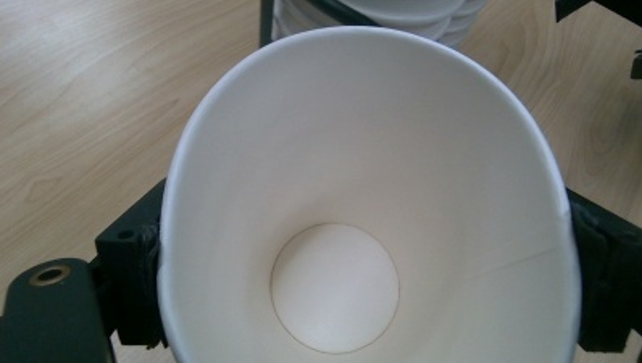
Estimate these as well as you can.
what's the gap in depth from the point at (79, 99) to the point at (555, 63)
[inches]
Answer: 5.3 inches
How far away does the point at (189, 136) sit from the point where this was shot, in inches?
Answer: 2.8 inches
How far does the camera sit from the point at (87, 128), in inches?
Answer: 9.0 inches
